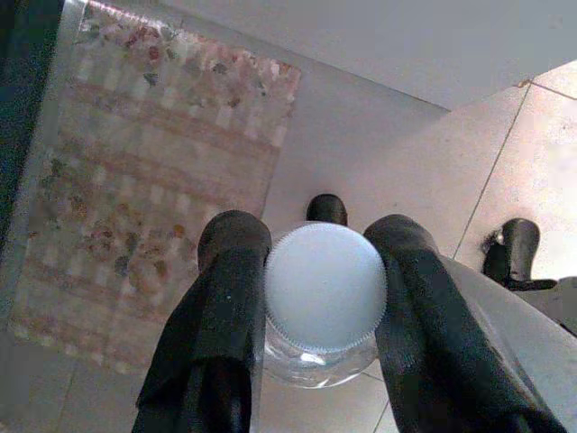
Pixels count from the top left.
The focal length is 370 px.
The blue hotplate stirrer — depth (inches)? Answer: I can't tell, because I don't see any blue hotplate stirrer.
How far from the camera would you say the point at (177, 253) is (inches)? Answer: 25.9 inches
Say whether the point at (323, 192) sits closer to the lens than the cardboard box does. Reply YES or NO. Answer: I can't see the cardboard box here.
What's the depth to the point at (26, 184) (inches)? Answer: 25.6 inches
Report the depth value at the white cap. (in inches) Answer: 3.2 inches
